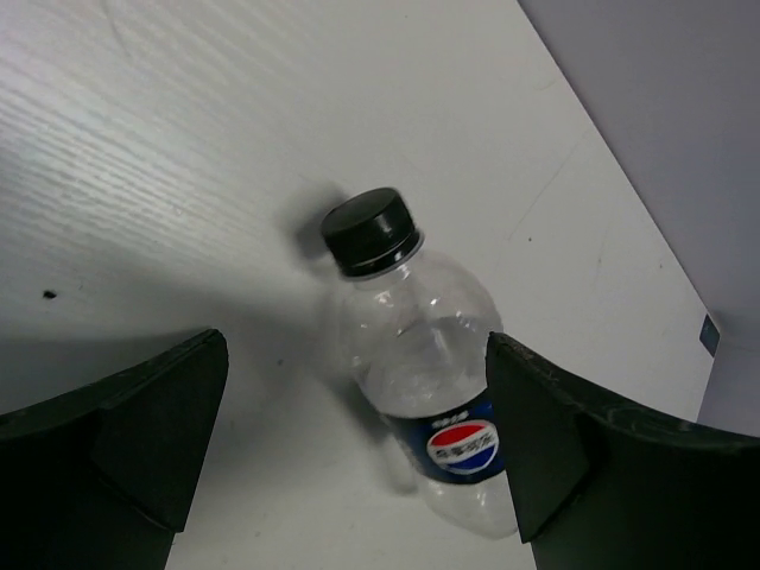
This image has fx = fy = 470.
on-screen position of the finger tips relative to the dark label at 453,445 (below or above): above
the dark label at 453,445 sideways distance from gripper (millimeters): right 33
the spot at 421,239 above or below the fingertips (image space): above
